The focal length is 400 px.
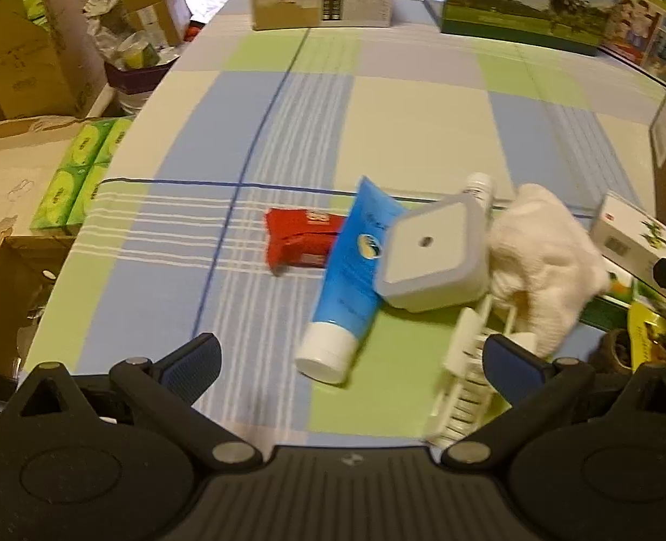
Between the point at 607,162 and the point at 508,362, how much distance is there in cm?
33.9

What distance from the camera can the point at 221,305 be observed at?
0.793ft

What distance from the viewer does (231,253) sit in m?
0.264

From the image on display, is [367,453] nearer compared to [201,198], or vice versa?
[367,453]

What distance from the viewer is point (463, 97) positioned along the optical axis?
37.4 centimetres

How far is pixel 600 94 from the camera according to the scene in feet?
1.336

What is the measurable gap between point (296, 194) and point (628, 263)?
24.3 cm

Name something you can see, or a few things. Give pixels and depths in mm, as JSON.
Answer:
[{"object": "white plastic rack", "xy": [471, 382], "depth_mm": 178}, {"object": "red packet", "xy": [298, 241], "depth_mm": 245}, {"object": "blue tube", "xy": [350, 274], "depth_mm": 232}, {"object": "table", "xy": [417, 123], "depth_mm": 345}, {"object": "white cloth", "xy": [541, 258], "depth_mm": 183}]

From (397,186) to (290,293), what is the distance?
4.76 inches

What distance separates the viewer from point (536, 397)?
0.076 m

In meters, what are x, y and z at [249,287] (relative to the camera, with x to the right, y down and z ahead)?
(-0.053, 0.011, 0.249)

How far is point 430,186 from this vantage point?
301 mm

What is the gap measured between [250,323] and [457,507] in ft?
0.649

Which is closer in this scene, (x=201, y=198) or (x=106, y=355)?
(x=106, y=355)

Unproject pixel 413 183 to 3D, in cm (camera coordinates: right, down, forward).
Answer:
(6.2, -6.7, 30.3)

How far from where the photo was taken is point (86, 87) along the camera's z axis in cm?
85.9

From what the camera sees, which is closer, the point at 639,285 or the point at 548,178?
the point at 639,285

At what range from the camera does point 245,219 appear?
280 mm
